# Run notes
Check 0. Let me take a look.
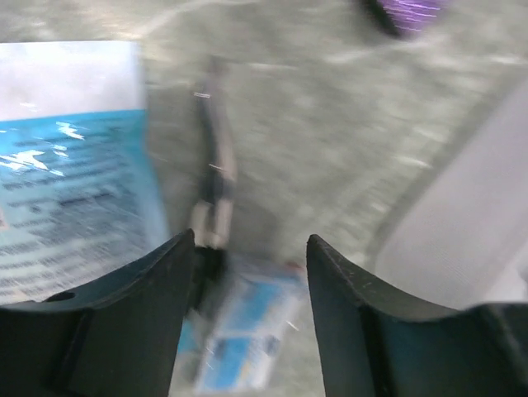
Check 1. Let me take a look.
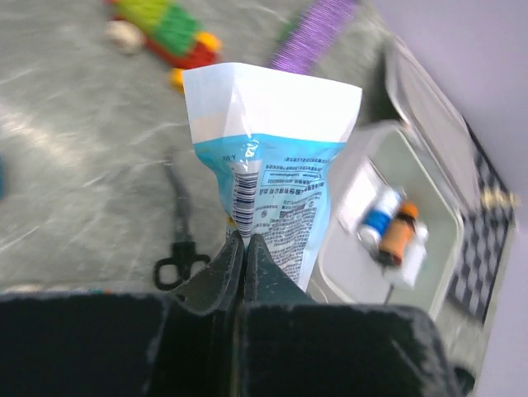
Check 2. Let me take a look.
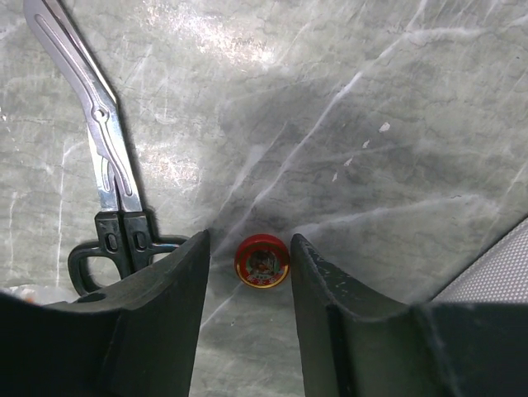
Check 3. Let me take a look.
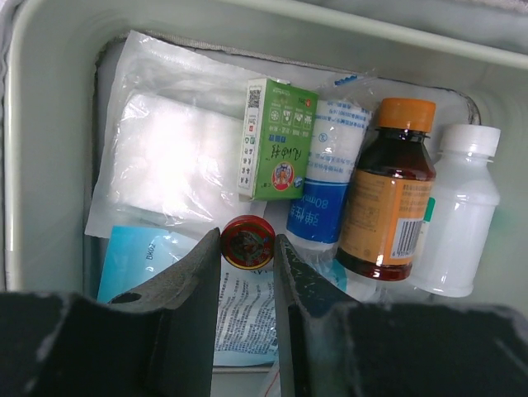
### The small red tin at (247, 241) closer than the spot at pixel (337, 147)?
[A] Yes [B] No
[A] Yes

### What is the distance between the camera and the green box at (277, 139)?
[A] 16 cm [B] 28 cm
[A] 16 cm

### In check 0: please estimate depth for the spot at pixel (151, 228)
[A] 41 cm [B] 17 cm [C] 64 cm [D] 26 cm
[B] 17 cm

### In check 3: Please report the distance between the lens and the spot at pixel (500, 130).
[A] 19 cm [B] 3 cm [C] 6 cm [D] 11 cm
[A] 19 cm

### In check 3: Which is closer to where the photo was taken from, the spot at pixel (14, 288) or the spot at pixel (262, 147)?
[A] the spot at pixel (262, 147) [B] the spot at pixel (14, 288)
[B] the spot at pixel (14, 288)

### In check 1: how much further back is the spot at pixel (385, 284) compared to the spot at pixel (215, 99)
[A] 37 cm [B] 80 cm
[A] 37 cm

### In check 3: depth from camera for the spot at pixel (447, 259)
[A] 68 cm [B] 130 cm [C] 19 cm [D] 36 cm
[C] 19 cm

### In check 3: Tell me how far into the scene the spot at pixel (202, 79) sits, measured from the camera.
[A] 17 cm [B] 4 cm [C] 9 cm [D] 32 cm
[A] 17 cm

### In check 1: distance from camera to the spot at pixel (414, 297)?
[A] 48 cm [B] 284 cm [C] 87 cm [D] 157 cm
[A] 48 cm

